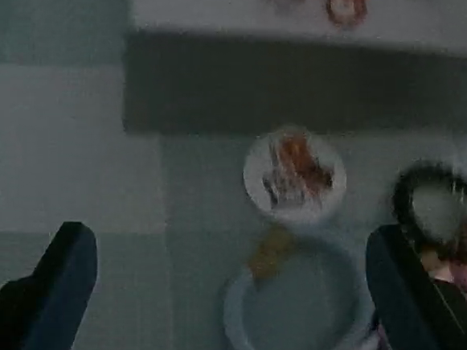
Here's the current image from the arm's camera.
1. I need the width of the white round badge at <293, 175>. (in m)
0.043 m
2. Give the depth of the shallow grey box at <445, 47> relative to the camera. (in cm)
17.1 cm
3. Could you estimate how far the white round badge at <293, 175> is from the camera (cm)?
19.8 cm
